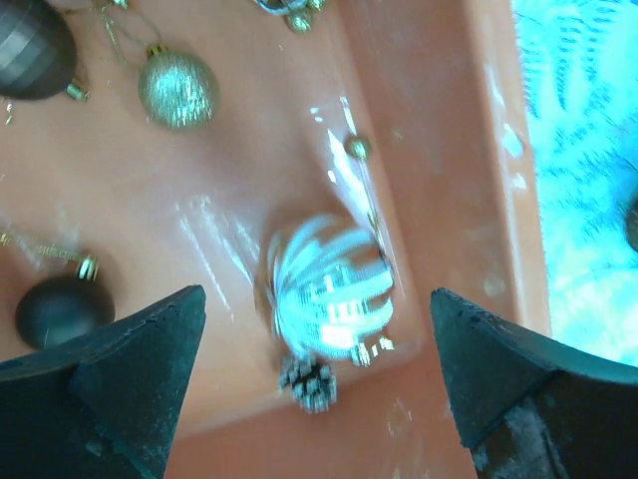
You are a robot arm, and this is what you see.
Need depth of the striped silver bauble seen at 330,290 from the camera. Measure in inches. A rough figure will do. 7
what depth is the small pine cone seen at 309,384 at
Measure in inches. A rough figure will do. 10
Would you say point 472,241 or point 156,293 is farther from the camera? point 156,293
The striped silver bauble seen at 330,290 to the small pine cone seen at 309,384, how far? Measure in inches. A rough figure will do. 4
